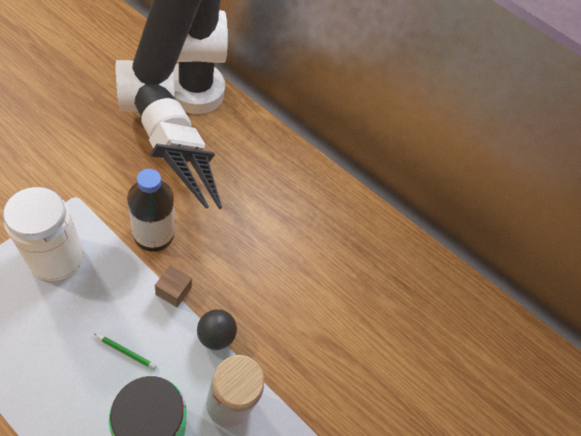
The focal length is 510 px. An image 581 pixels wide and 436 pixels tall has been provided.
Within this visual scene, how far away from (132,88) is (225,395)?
51.4 cm

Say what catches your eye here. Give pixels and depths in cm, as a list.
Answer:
- block [173,286]: 72.6 cm
- jar [234,391]: 56.7 cm
- pen [127,351]: 69.8 cm

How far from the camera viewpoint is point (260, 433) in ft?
2.250

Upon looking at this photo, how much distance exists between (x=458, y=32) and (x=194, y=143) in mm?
412

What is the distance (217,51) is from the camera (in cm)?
83.3

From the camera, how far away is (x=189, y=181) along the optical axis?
0.755m

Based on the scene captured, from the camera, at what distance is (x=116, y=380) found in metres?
0.685

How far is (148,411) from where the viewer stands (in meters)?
0.550

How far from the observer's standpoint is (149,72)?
0.804m

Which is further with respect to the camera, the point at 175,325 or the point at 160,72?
the point at 160,72

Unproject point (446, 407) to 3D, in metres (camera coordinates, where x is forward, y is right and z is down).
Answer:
(0.754, 0.232, 0.283)

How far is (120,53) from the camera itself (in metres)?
0.981

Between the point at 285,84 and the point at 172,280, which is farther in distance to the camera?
the point at 285,84

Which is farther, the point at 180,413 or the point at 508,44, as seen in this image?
the point at 508,44

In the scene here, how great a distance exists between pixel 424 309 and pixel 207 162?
42.6cm

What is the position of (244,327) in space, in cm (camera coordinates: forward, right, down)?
(75.7, -6.9, 16.4)

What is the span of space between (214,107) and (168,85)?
0.425ft

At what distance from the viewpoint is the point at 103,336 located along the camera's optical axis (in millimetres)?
705
